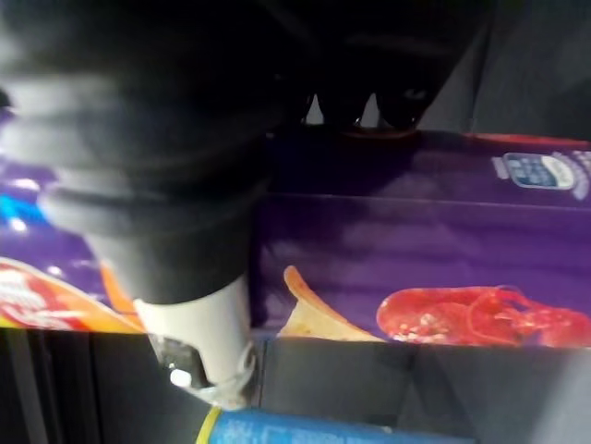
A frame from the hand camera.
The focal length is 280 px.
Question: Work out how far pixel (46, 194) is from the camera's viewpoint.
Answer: About 50 millimetres.

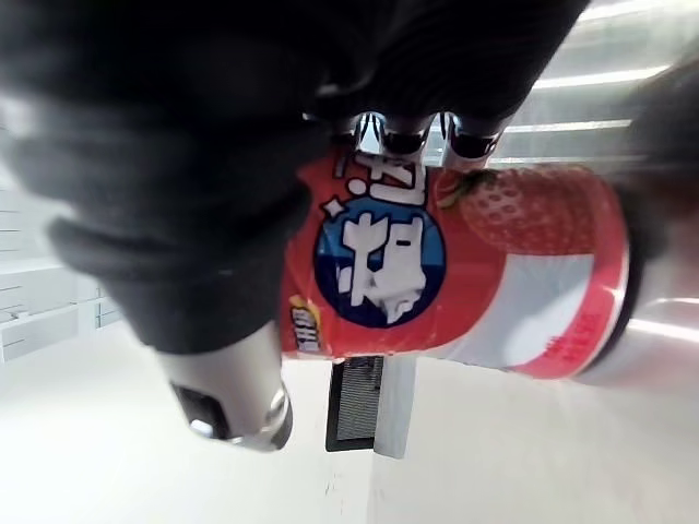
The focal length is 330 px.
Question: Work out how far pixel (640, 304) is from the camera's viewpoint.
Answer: About 131 millimetres.

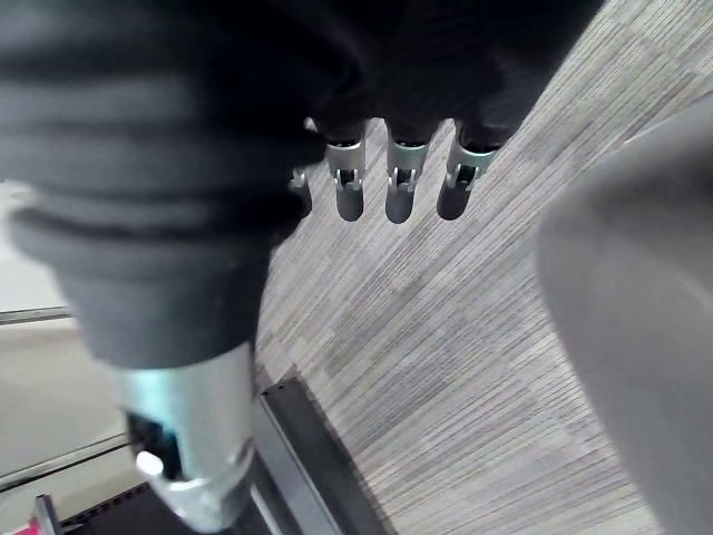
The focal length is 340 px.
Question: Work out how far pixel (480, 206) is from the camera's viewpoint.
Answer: About 583 millimetres.

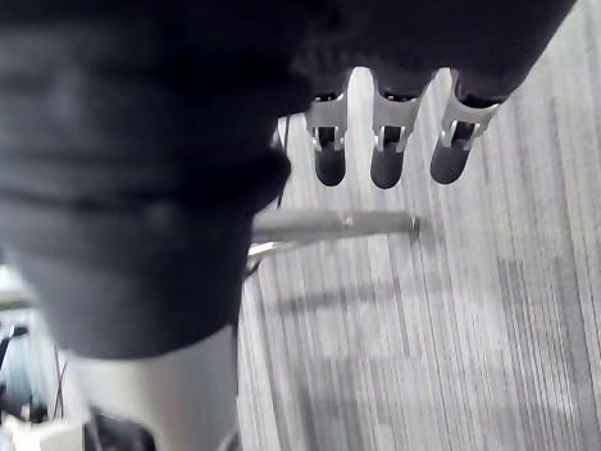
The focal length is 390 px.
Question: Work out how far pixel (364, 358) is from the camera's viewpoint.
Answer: About 702 millimetres.

